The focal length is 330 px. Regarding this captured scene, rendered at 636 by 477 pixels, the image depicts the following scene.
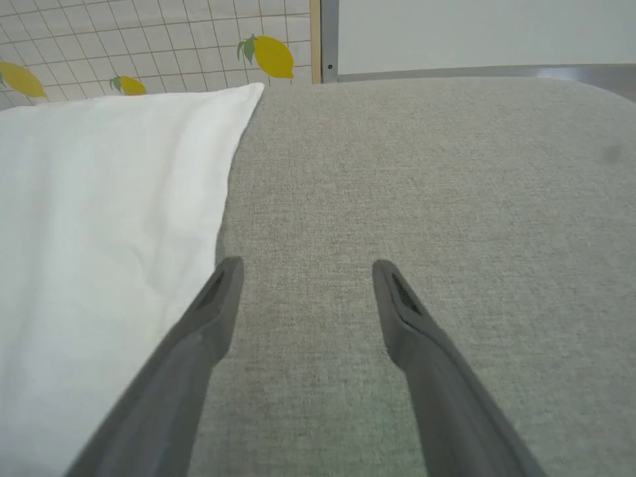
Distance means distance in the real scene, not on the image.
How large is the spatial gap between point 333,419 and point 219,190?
4.78 inches

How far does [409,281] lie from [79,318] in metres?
0.14

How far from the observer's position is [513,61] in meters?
0.91

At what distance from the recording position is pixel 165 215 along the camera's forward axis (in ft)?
0.52

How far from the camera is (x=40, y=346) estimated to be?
116 millimetres

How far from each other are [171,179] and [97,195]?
0.135ft

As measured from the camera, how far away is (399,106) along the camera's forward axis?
9.56 inches

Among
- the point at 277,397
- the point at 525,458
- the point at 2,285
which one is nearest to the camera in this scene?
the point at 525,458

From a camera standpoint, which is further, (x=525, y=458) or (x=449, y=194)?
(x=449, y=194)

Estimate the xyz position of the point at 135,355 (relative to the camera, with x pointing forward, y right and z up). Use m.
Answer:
(0.115, -0.067, -0.043)

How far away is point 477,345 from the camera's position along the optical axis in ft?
0.40

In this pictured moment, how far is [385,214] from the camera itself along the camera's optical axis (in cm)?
16.4

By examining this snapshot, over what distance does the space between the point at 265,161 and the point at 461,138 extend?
0.410ft

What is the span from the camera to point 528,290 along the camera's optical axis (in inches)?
5.42

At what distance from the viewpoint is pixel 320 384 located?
0.11 m

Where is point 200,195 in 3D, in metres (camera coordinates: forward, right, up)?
(0.168, -0.062, 0.022)

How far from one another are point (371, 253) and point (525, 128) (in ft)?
0.52

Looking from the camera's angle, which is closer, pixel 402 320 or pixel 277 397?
pixel 402 320

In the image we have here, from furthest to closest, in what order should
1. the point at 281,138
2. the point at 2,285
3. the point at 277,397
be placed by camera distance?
the point at 281,138
the point at 2,285
the point at 277,397

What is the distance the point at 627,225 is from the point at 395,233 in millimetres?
118

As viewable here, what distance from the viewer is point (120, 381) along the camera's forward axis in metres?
0.11

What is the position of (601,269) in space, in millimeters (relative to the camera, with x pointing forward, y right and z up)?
(146, 123, -13)

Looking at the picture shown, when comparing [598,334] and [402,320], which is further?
[598,334]
